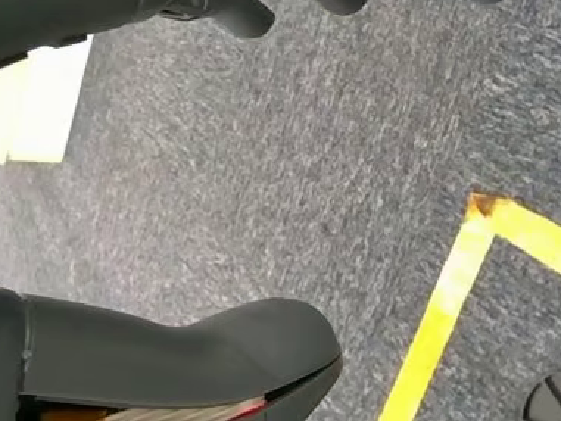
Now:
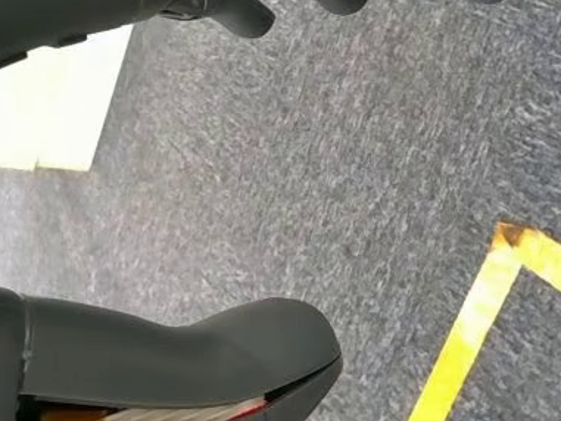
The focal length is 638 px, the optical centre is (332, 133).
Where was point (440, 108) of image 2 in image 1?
[411, 83]
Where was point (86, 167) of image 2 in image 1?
[58, 158]
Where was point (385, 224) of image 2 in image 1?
[360, 200]
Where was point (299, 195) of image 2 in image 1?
[275, 176]
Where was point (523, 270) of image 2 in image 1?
[497, 238]
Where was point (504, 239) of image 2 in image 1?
[477, 209]
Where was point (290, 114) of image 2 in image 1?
[262, 96]
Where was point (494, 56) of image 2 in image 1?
[460, 30]
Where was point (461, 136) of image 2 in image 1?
[432, 110]
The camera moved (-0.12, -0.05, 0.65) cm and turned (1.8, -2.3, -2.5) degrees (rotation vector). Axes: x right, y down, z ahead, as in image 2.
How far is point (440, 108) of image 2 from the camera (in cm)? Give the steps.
Match in image 1: (411, 83)
Lens distortion: small
With the camera's turn undone = (411, 83) rotated by (-1.8, 2.3, 2.5) degrees = (439, 107)
Parallax in x = 439 - 440 = -1 px, too small to triangulate
Depth by eye: about 70.3 cm
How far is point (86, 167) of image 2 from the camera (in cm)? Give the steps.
Match in image 1: (58, 158)
Lens distortion: small
With the camera's turn undone = (58, 158) rotated by (-1.8, 2.3, 2.5) degrees = (86, 166)
Parallax in y = 166 - 167 = -1 px, too small to triangulate
Depth by eye: about 138.0 cm
